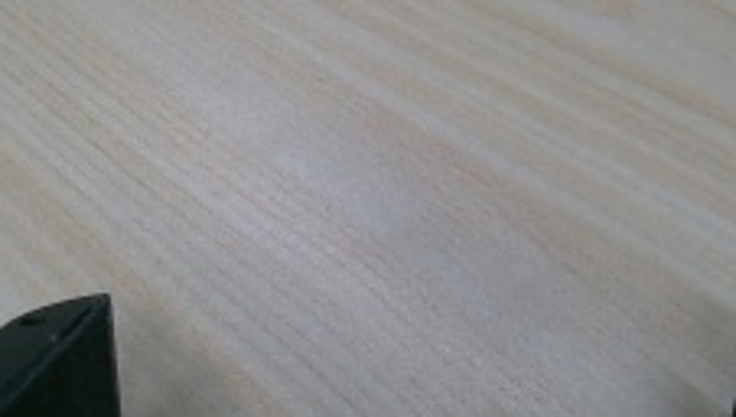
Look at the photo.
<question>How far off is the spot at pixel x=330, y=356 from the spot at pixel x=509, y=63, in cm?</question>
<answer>about 6.8 cm</answer>
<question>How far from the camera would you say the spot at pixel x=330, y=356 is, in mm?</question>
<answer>about 104 mm</answer>
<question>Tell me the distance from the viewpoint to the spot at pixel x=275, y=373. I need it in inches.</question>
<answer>about 4.0 in</answer>
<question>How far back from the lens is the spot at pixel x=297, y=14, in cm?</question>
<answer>about 14.4 cm</answer>
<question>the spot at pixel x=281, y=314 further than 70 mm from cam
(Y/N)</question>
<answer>Y</answer>
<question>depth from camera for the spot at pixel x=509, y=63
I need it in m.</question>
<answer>about 0.138 m</answer>
